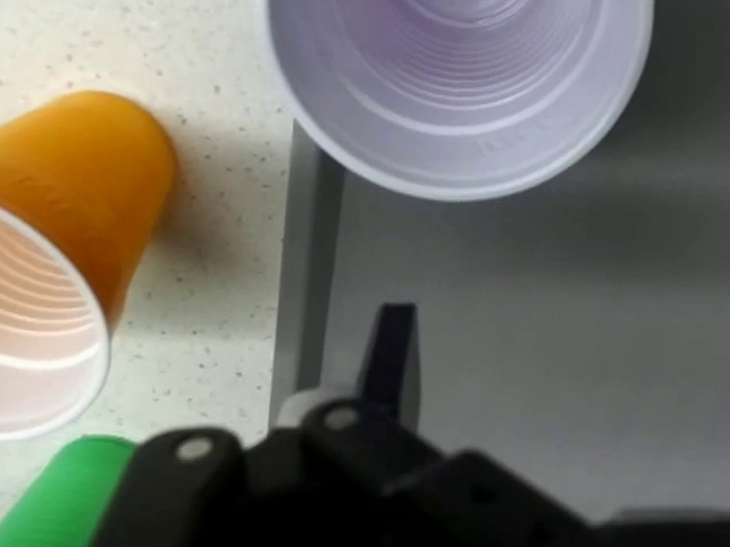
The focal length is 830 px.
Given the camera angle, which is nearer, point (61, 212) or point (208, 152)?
point (61, 212)

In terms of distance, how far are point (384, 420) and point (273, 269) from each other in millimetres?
270

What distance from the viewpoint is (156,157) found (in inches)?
13.22

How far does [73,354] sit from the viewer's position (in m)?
0.303

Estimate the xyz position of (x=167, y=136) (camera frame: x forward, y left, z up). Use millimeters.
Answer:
(351, 79, 56)

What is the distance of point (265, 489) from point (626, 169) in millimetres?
256

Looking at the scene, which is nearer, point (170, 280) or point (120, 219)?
point (120, 219)

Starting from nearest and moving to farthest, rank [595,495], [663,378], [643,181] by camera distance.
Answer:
[643,181] < [663,378] < [595,495]

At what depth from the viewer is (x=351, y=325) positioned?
386 millimetres

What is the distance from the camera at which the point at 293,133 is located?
1.123 ft

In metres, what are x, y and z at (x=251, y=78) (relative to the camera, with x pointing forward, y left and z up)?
(0.333, 0.044, 0.077)

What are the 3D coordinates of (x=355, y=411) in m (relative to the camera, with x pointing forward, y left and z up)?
(0.117, 0.001, -0.019)

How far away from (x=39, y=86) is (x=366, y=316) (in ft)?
0.534

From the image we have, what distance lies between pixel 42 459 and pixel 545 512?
0.419m

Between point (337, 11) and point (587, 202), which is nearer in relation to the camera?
point (337, 11)

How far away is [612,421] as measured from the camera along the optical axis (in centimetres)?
39.9

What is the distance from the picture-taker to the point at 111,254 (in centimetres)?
27.2

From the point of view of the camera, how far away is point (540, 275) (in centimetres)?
36.0

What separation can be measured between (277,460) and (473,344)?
0.897 ft

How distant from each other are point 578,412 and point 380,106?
0.224m

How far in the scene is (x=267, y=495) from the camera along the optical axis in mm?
113

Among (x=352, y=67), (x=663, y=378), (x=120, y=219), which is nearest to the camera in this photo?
(x=352, y=67)

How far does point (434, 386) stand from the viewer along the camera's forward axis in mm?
401
